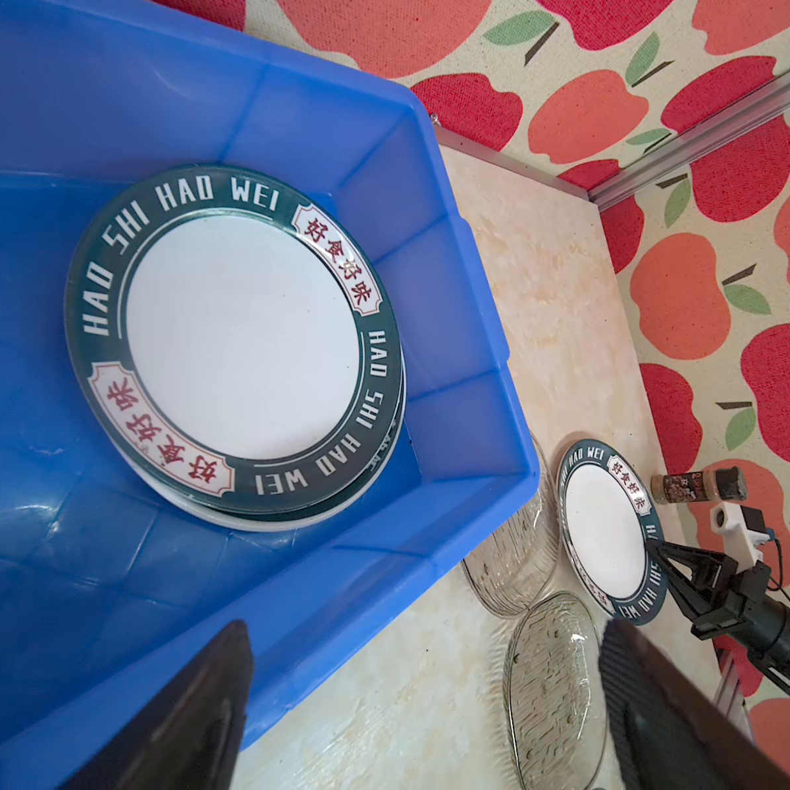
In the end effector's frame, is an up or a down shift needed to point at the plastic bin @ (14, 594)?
It's down.
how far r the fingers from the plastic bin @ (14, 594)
It's 18.5 cm.
